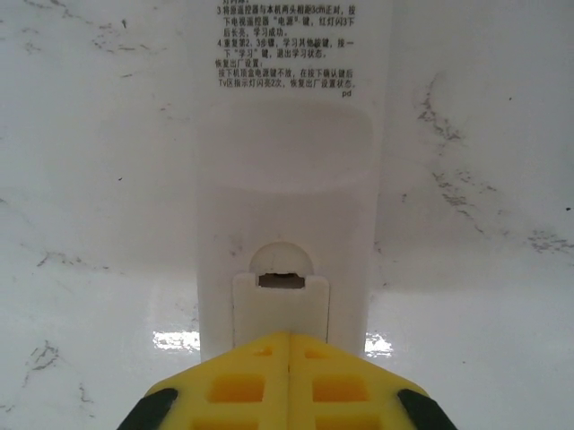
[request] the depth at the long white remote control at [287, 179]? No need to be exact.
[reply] The camera is 9 centimetres from the long white remote control at [287, 179].
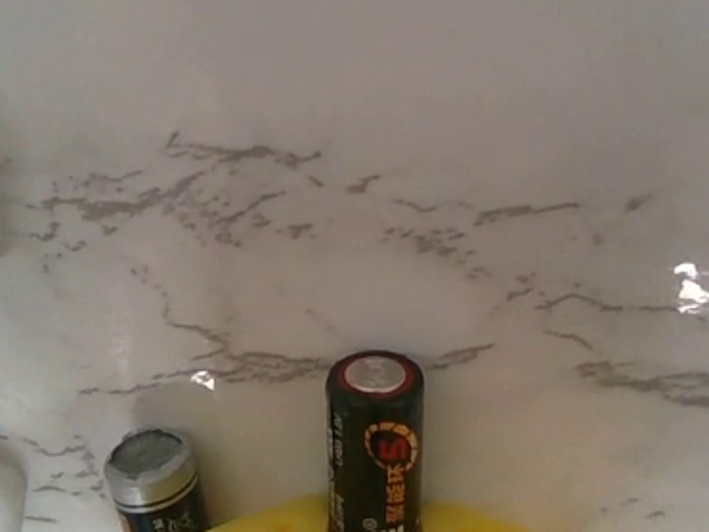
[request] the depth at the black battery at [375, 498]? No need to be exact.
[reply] The camera is 8 centimetres from the black battery at [375, 498].
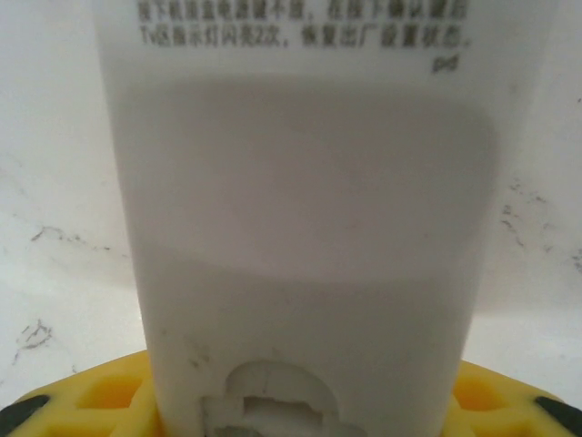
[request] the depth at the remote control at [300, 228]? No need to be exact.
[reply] The camera is 5 centimetres from the remote control at [300, 228].
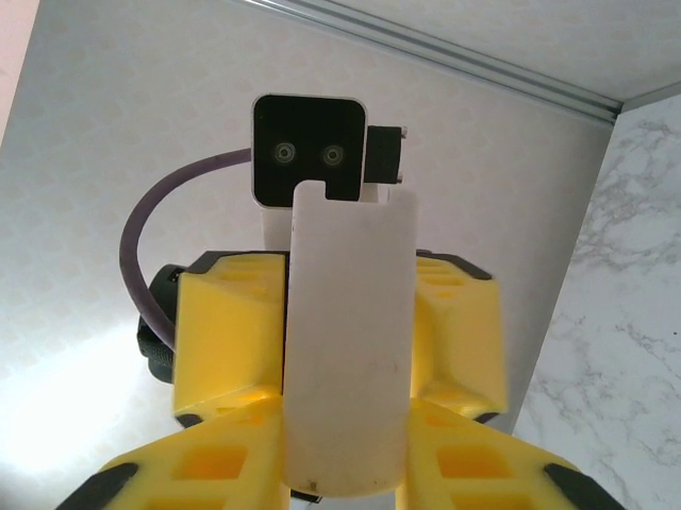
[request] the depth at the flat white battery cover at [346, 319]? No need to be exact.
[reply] The camera is 8 centimetres from the flat white battery cover at [346, 319].
